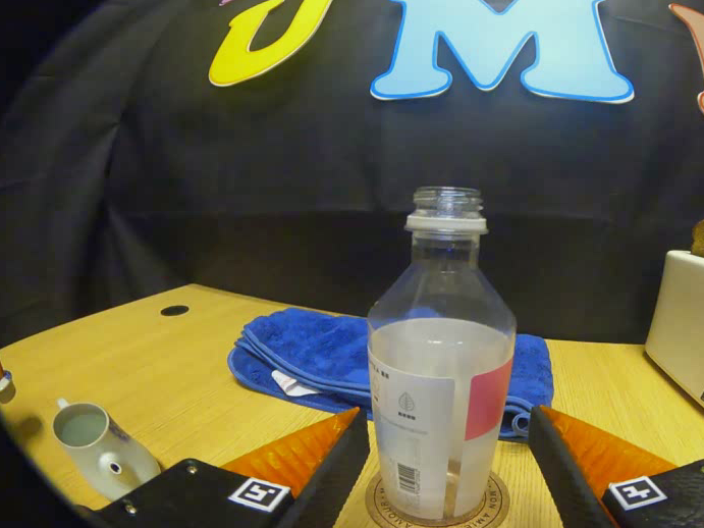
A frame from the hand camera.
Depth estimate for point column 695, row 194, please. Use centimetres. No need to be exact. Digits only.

23

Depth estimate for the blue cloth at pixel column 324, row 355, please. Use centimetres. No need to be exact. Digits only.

32

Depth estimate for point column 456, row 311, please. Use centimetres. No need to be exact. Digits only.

9

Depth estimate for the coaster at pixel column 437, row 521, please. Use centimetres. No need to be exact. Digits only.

11

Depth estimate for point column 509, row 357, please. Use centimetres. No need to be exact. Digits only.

10

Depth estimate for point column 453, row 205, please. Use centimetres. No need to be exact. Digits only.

10

